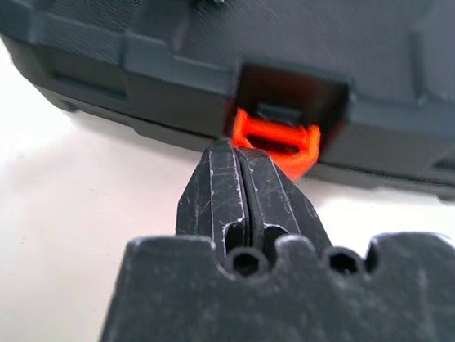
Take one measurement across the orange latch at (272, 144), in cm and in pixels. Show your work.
True size ≈ 3.0 cm
Edge pixels: (232, 136), (318, 155)
Apparent size = √((318 − 232)² + (155 − 136)²) = 88 px
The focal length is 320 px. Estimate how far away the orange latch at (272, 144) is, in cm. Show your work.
Distance from the camera = focal length × true size ÷ apparent size = 320 × 3.0 ÷ 88 = 10.9 cm
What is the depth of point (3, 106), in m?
0.183
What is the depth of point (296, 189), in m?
0.073
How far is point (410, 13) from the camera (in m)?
0.109
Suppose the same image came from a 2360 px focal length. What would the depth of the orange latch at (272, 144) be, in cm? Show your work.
Distance from the camera = focal length × true size ÷ apparent size = 2360 × 3.0 ÷ 88 = 80.5 cm
